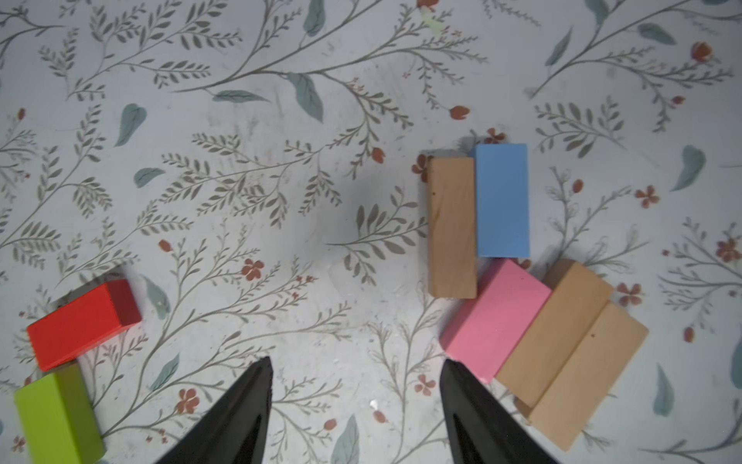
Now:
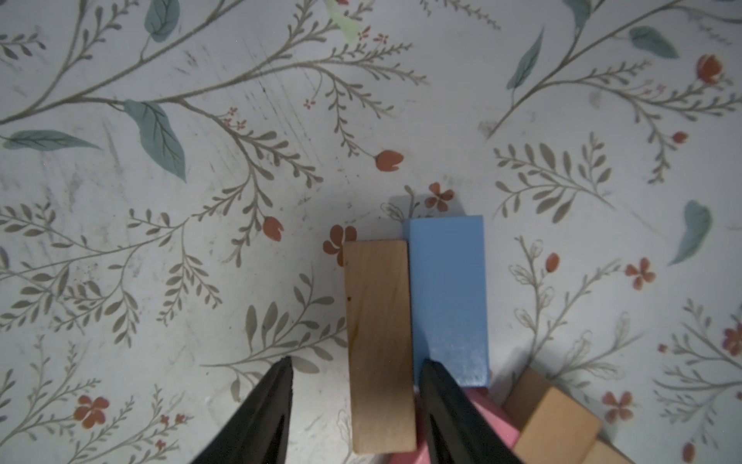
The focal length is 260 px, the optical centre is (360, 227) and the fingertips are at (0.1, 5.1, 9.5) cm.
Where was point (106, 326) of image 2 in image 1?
[266, 214]
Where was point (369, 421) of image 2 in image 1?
[444, 276]
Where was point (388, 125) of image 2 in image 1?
[459, 89]
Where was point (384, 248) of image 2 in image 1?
[459, 161]
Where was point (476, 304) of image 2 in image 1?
[521, 202]
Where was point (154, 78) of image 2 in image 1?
[306, 58]
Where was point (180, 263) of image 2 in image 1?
[316, 176]
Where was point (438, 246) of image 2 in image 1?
[495, 163]
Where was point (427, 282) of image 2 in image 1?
[487, 186]
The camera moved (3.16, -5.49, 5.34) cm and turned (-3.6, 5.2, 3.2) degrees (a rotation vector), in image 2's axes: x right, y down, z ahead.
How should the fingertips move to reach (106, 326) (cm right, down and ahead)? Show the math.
Same point in image 1: (266, 214)
Lens distortion: small
With the camera's turn undone = (266, 214) rotated by (3.6, -5.2, -3.2) degrees = (237, 203)
Shift in x = 237 - 106 = 131 px
Pixels from centre = 237 - 360 = -123 px
Depth = (focal length * move right - pixels from centre * move ahead) / shift = (260 * 3.16 - (-123) * 5.34) / 131 = (821.6 - (-656.82)) / 131 = 1478.42 / 131 = 11.3 cm
Right of the camera ~ -11.0 cm
Down from the camera ~ 4.1 cm
From the fingertips = (right, down, depth) - fingertips = (-11.0, 4.1, 11.3) - (0.1, 5.1, 9.5) = (-11.1, -1.0, 1.8) cm
Between the fingers? no
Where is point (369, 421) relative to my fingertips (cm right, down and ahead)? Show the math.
Same point in image 1: (444, 276)
Lens distortion: small
With the camera's turn undone = (444, 276) rotated by (3.6, -5.2, -3.2) degrees = (420, 254)
Shift in y = 254 - 421 = -167 px
Pixels from centre = 254 - 227 = 27 px
Depth = (focal length * move down - pixels from centre * move ahead) / shift = (260 * (-5.49) - 27 * 5.34) / (-167) = (-1427.4 - 144.18) / (-167) = -1571.58 / (-167) = 9.4 cm
Right of the camera ~ 0.3 cm
Down from the camera ~ 6.5 cm
From the fingertips = (right, down, depth) - fingertips = (0.3, 6.5, 9.4) - (0.1, 5.1, 9.5) = (0.2, 1.4, -0.1) cm
Between the fingers? maybe
